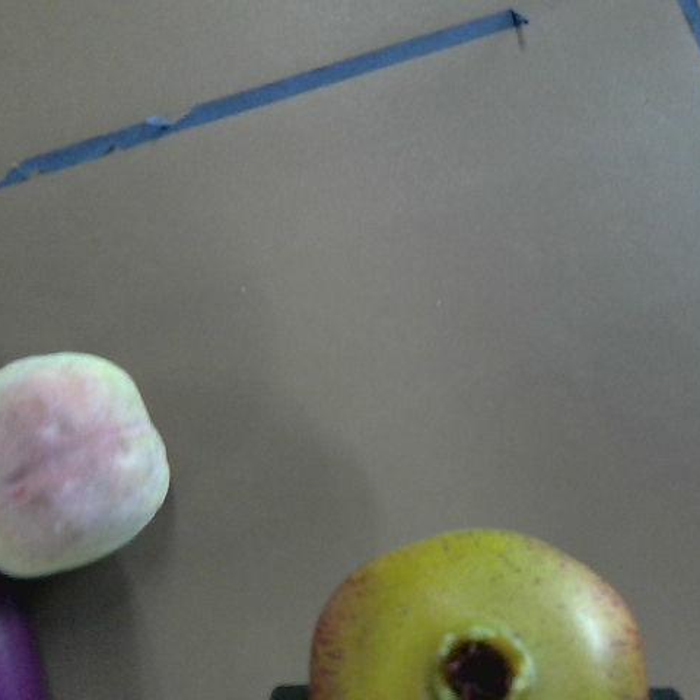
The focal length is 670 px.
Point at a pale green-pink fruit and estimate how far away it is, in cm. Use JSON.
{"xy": [57, 473], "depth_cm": 22.5}
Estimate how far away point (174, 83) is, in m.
0.32
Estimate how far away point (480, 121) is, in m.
0.33
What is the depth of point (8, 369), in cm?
23.9
